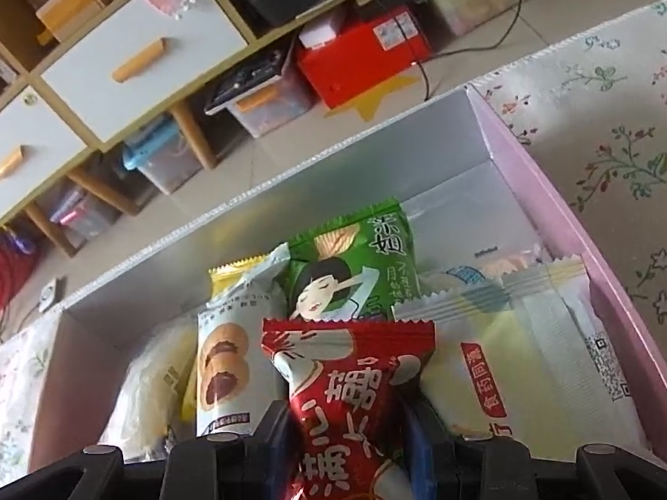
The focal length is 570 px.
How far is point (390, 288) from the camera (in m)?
0.18
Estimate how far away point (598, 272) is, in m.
0.15
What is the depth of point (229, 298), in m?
0.21
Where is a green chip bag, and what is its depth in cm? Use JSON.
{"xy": [350, 268], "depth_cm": 19.6}
